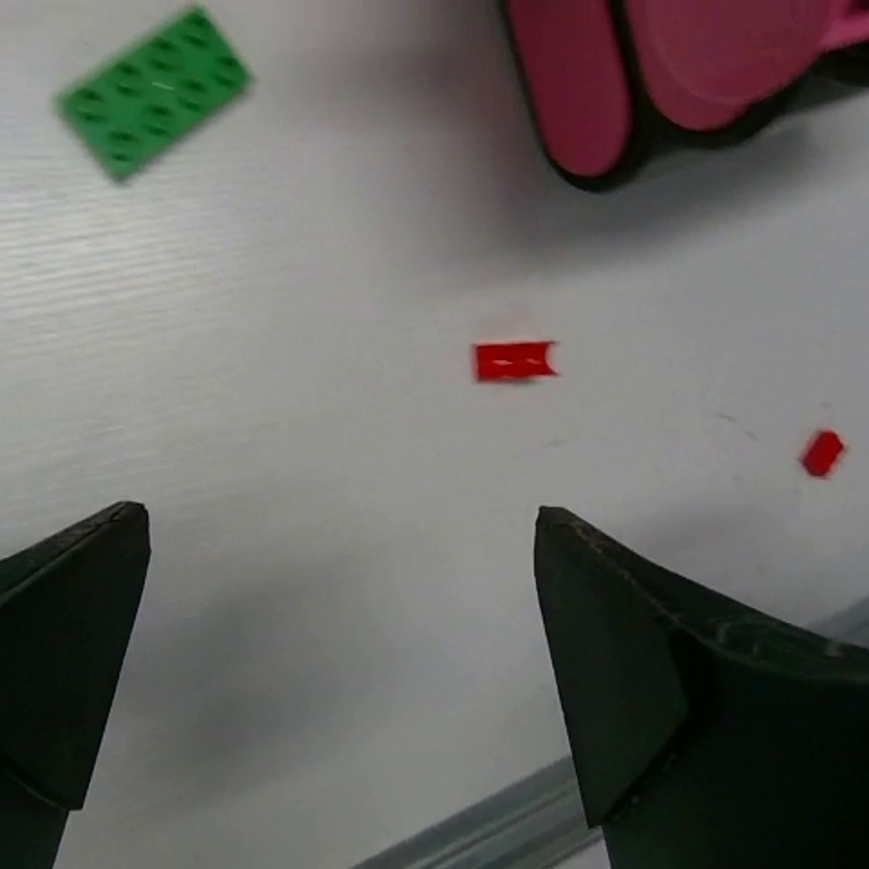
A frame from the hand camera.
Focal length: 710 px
Operator: Need to know how long the green brick at pixel (156, 91) is before moving on. Use m. Digits only.
Robot: 0.066
Operator: Could you tell me the width of the green brick at pixel (156, 91)? Use m. Digits only.
Robot: 0.036
Operator: The green brick at pixel (156, 91) is how far from the camera? Use m. Digits only.
Robot: 0.255
